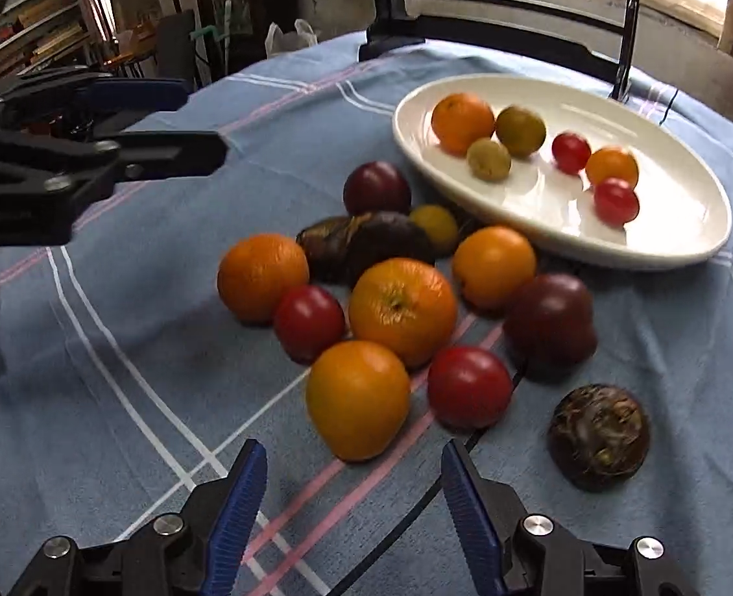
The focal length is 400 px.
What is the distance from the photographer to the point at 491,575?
0.06 m

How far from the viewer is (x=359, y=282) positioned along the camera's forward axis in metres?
0.16

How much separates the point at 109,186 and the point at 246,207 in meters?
0.15

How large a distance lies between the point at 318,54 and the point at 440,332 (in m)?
0.54

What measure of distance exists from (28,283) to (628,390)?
0.40 metres

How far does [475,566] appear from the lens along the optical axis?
0.07 metres

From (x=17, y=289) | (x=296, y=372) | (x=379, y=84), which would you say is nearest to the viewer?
(x=296, y=372)

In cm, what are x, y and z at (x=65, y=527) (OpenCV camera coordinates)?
(-12.9, 9.3, 11.3)

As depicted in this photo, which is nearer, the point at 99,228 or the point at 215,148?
the point at 215,148

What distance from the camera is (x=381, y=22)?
19.36 inches

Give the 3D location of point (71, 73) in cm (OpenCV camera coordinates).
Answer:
(-15.1, -12.5, 14.2)

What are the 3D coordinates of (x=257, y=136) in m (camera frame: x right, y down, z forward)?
(-0.094, -0.145, 0.325)

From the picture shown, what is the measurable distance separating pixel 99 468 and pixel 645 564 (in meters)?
0.20

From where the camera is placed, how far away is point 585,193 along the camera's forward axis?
238 mm

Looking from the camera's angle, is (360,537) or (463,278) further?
(463,278)

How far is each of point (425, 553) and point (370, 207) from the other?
170 mm

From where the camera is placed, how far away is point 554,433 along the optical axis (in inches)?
5.13

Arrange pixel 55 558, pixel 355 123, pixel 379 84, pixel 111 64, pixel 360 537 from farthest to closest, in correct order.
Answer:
1. pixel 111 64
2. pixel 379 84
3. pixel 355 123
4. pixel 360 537
5. pixel 55 558

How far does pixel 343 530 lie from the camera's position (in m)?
0.12

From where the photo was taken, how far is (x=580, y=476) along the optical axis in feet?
0.39

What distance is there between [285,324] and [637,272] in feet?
0.62

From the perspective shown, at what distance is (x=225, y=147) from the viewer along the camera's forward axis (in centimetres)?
14.0

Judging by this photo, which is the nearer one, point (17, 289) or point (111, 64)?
point (17, 289)
